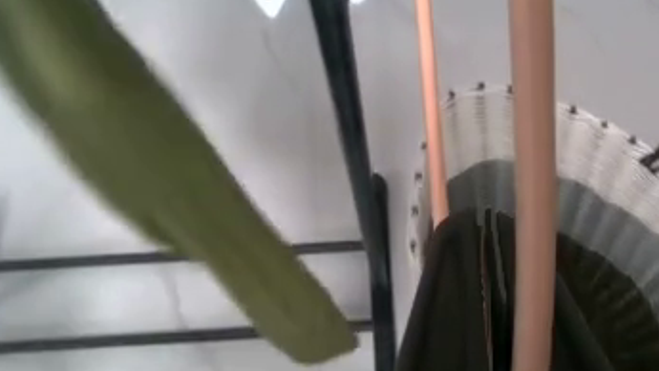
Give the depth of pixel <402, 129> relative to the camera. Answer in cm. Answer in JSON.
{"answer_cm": 121.7}
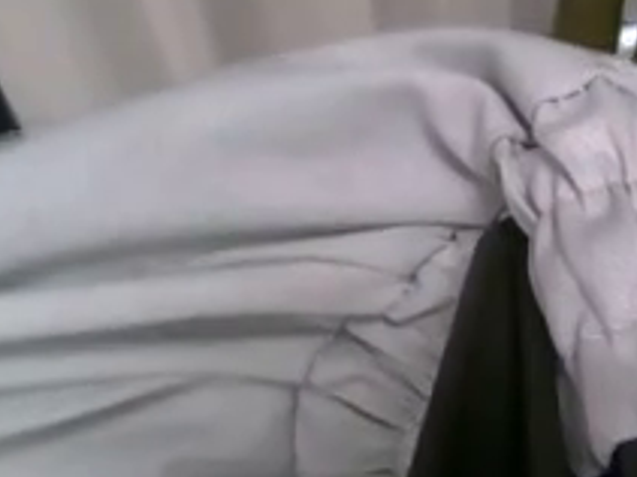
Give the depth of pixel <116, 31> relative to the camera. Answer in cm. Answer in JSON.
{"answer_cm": 140.3}
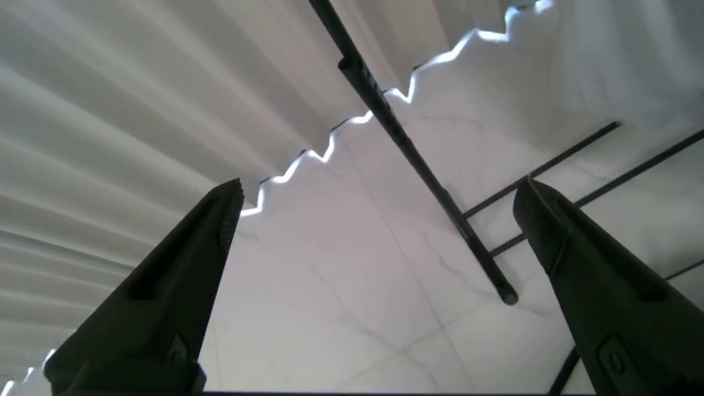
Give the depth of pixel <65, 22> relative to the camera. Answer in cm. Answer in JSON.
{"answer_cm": 86.8}
